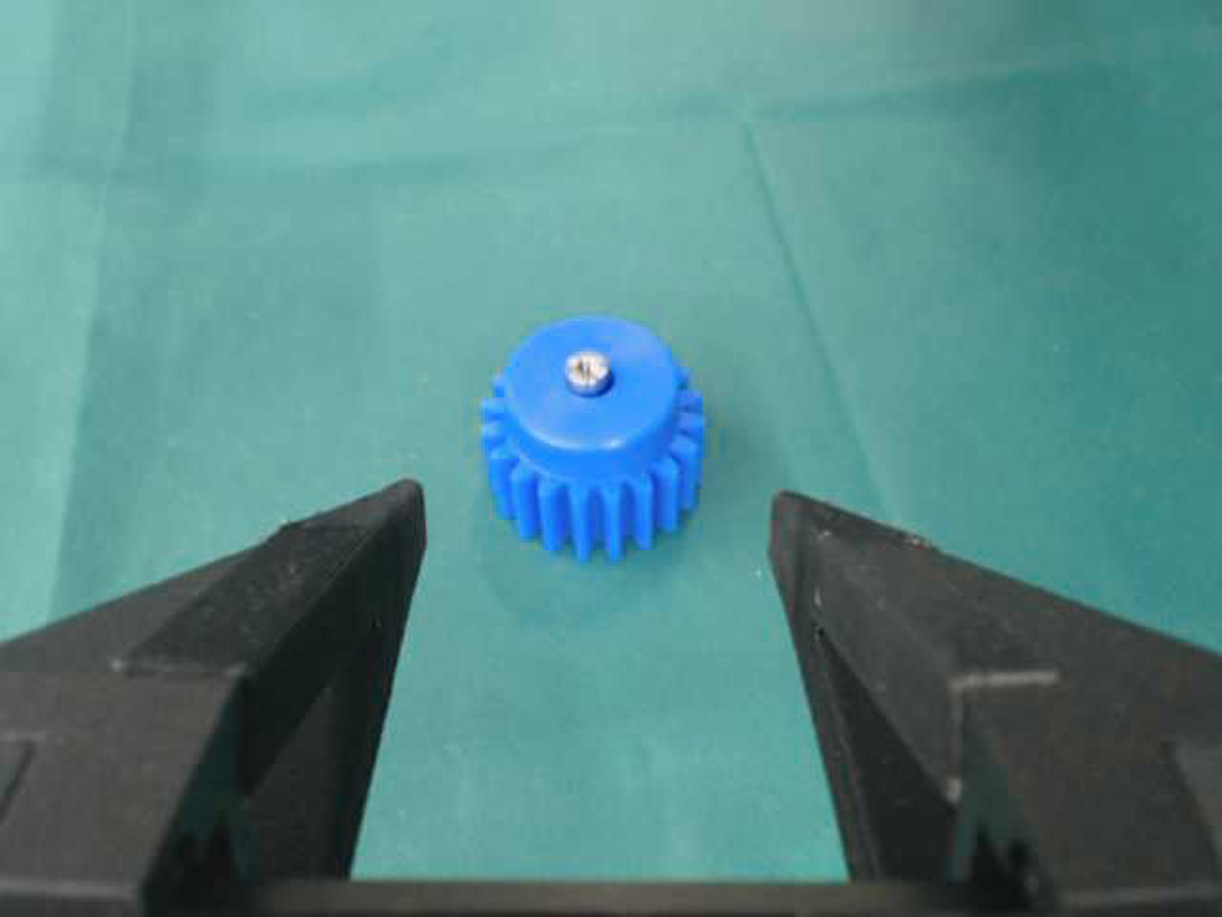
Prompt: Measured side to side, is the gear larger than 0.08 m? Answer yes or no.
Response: No

